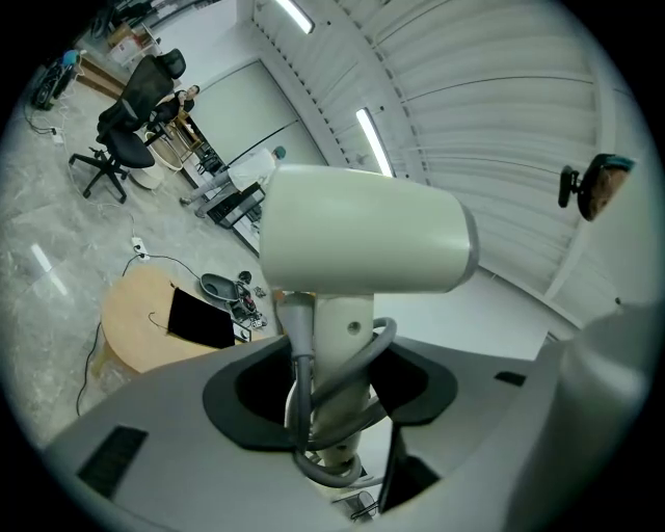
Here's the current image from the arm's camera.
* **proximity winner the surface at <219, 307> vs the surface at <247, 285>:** the surface at <219, 307>
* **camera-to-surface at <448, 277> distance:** 0.07 m
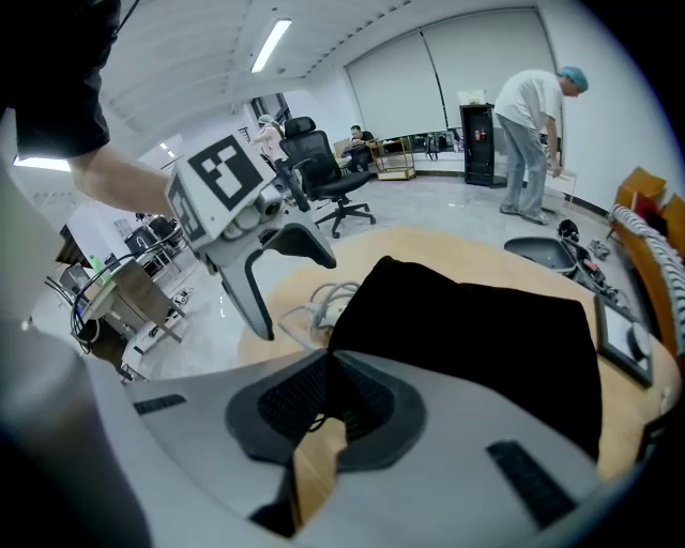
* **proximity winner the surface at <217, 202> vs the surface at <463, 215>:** the surface at <217, 202>
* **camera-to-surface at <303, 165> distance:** 1.11 m
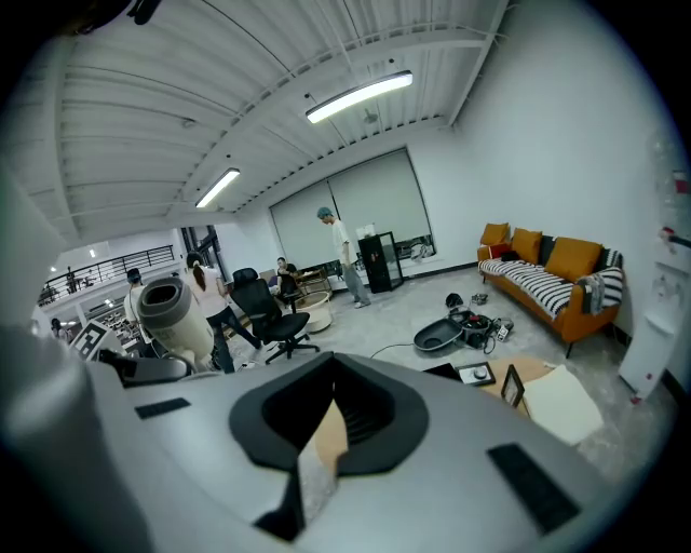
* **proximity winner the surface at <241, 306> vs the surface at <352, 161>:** the surface at <241, 306>
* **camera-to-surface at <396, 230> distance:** 3.13 m
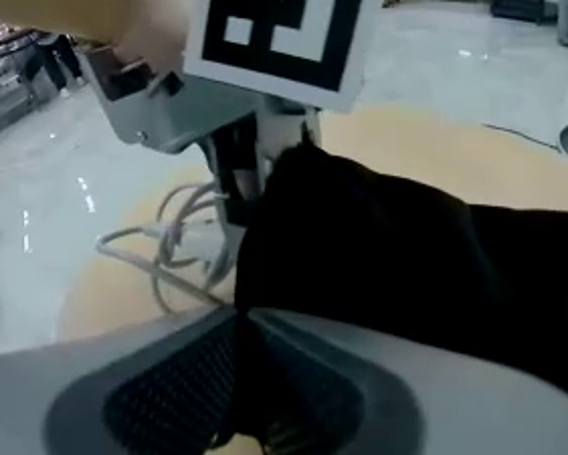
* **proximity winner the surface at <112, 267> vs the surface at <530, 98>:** the surface at <112, 267>
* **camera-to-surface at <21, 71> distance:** 2.27 m
